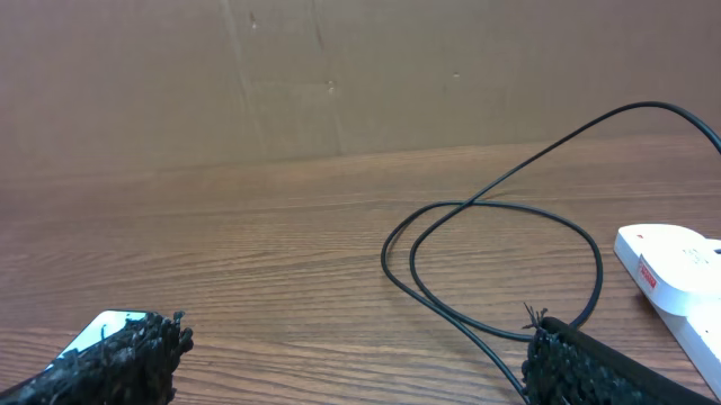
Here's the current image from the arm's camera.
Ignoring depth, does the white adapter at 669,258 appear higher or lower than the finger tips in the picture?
higher
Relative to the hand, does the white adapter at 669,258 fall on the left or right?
right
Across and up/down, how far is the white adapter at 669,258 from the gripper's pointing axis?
right: 8.7 inches, down: 2.9 inches
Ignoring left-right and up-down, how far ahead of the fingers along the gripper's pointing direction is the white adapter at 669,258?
5.8 inches
